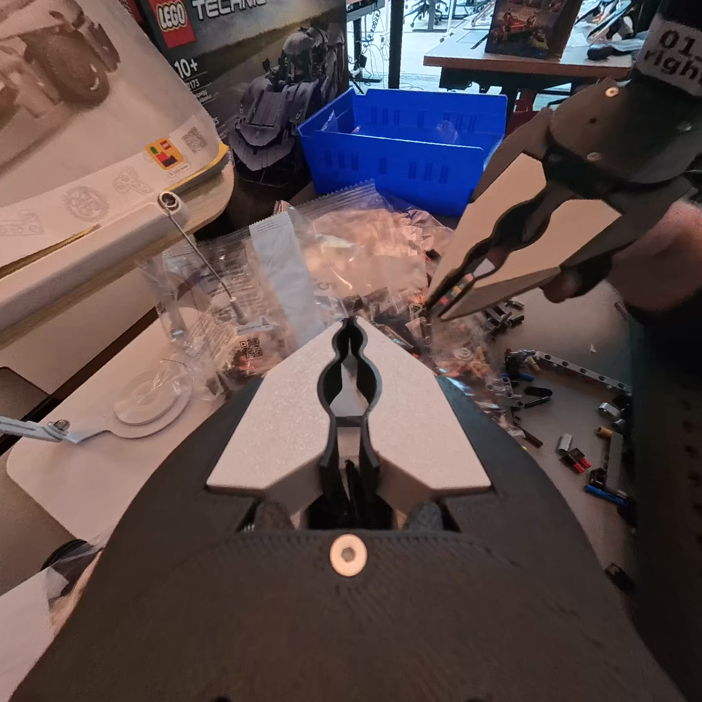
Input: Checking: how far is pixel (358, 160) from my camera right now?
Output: 45.2 cm
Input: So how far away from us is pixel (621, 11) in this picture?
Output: 117.3 cm
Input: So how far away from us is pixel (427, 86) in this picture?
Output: 307.6 cm
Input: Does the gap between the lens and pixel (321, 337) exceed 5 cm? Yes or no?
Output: Yes
